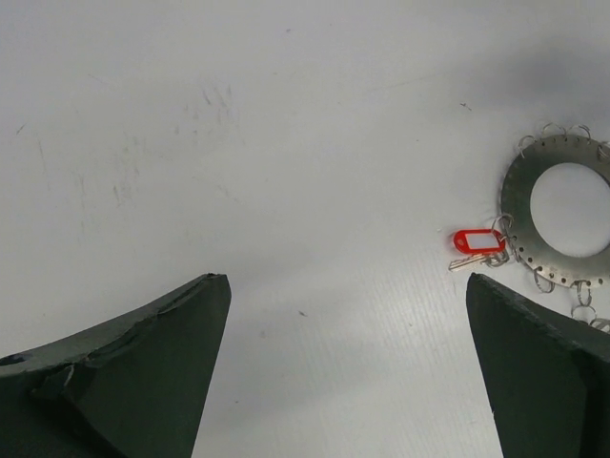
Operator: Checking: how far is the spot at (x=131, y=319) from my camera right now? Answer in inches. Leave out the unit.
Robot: 4
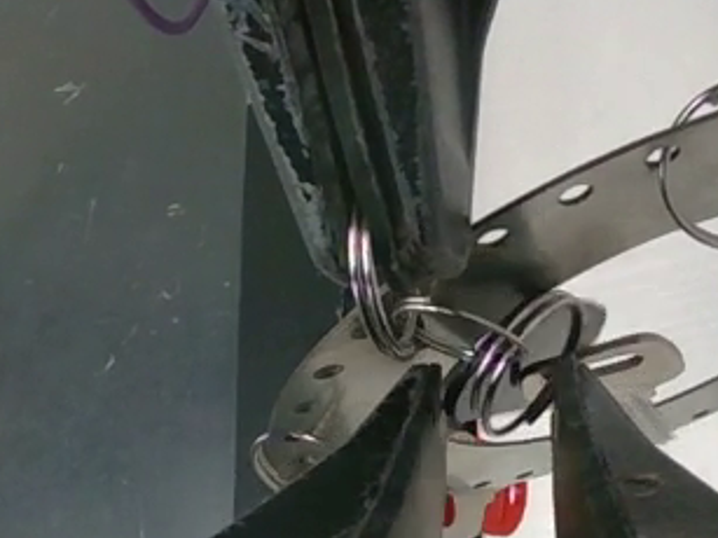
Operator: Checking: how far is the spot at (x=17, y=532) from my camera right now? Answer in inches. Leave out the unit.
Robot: 23
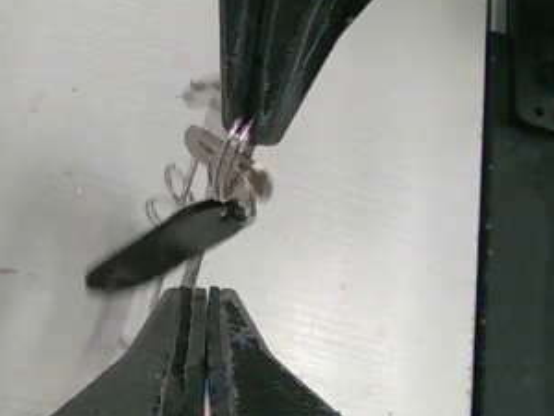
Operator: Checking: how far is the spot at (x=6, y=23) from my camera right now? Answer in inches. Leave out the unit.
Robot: 15
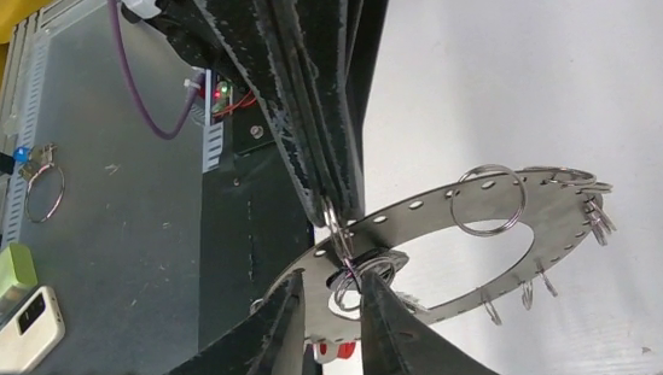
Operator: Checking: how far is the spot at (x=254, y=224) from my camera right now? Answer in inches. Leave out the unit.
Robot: 20
